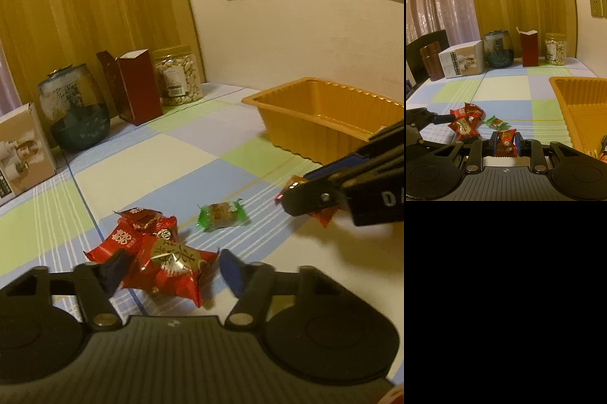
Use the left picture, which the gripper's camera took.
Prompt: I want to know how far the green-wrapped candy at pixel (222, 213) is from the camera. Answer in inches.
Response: 7.8 inches

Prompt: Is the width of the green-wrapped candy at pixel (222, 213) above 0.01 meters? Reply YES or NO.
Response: YES

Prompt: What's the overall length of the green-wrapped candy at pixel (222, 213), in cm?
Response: 4.4 centimeters

